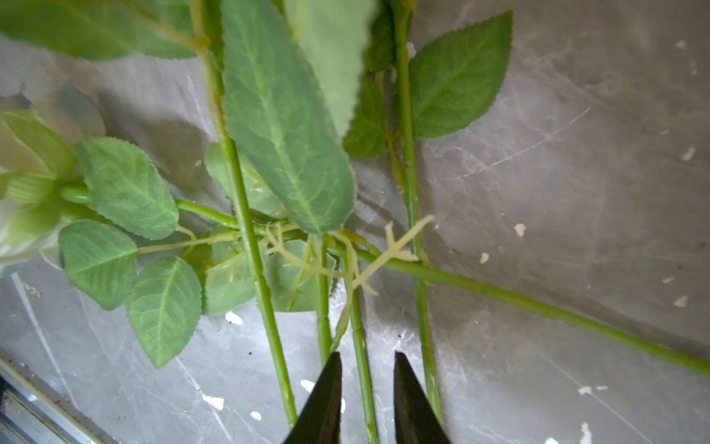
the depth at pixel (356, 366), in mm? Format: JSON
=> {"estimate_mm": 127}
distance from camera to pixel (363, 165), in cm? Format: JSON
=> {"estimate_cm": 11.1}
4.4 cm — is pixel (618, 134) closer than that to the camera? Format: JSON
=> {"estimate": false}
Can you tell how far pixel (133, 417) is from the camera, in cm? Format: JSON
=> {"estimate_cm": 16.3}
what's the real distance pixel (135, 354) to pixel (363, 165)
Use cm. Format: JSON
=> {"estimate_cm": 17.8}
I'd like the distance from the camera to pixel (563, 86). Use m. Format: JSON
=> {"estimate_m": 0.094}
